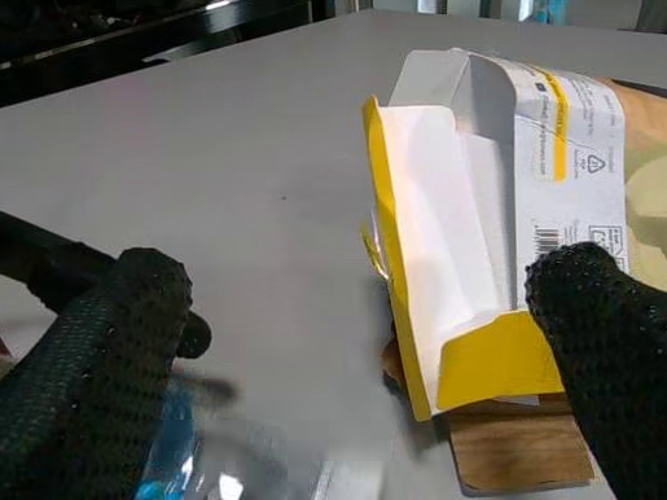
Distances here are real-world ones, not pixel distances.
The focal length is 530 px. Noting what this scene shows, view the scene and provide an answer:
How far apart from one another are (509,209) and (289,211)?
6.42 inches

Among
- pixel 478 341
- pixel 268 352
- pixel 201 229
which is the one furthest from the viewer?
pixel 201 229

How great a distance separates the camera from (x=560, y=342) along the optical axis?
9.1 cm

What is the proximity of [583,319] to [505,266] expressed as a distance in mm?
68

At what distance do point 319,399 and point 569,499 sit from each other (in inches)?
3.23

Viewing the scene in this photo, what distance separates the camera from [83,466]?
62mm

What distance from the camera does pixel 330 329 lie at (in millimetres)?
215

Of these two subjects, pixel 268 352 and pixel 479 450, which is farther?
pixel 268 352

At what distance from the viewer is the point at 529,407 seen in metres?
0.173

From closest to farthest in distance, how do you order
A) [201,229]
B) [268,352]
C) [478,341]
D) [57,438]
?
1. [57,438]
2. [478,341]
3. [268,352]
4. [201,229]

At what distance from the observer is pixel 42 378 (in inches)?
2.41

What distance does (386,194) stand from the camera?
15.6 centimetres

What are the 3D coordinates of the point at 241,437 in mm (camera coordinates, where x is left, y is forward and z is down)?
(30, 174, 62)

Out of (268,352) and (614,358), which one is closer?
(614,358)

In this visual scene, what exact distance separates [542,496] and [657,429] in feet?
0.329

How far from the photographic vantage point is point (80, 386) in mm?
61

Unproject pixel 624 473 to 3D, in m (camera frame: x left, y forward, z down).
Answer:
(-0.041, 0.074, 0.031)

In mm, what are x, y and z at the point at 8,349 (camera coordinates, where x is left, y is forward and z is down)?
(134, 214, 41)

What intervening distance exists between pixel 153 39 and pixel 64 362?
107.2cm

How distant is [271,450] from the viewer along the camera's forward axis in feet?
0.556

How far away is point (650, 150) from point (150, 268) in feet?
0.467

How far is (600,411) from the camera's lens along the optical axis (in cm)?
7.9

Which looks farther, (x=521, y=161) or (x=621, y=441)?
(x=521, y=161)
